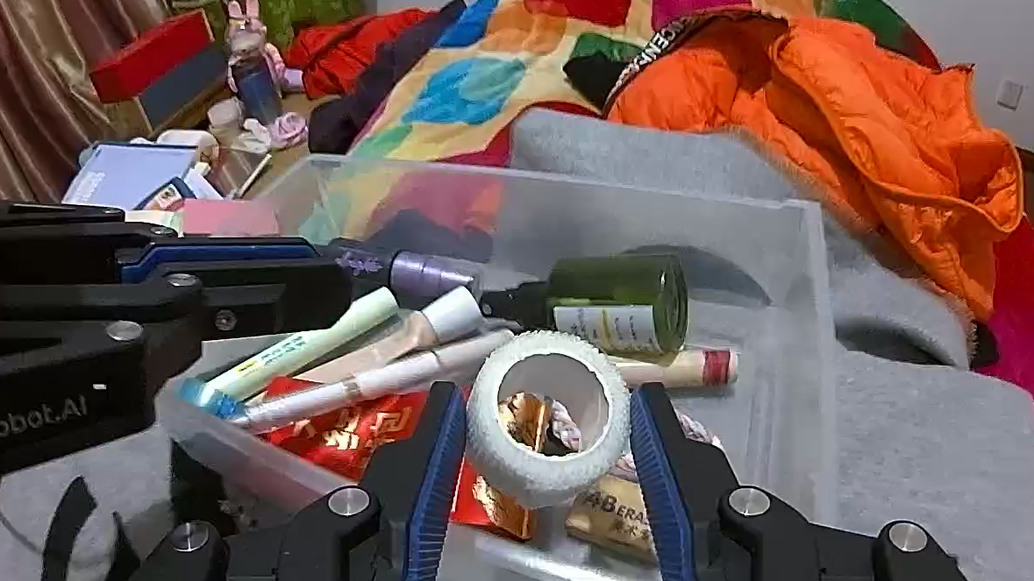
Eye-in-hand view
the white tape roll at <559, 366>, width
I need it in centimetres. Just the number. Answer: 4.0
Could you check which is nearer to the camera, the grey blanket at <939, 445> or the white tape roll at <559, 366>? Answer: white tape roll
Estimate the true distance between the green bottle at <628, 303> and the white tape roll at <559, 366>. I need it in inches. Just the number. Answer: 3.4
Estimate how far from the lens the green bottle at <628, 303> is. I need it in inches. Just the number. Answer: 8.3
